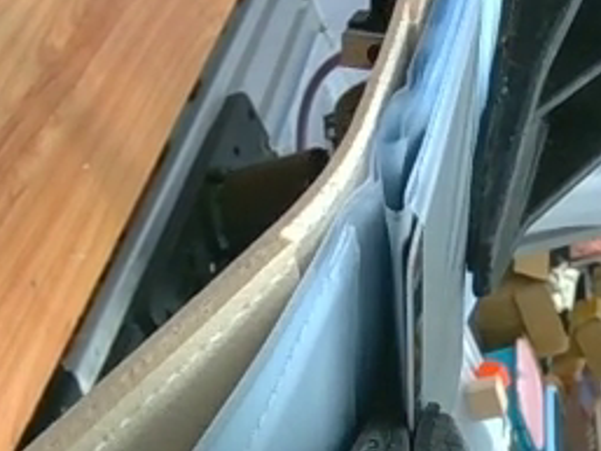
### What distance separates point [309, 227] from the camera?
It's 11.3cm away.

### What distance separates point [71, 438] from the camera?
It's 8.9cm away.

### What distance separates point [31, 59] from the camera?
It's 43.2cm away.

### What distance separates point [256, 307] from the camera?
It's 10.6cm away.

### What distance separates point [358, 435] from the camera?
It's 12.6cm away.

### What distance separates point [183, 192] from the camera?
It's 51.7cm away.

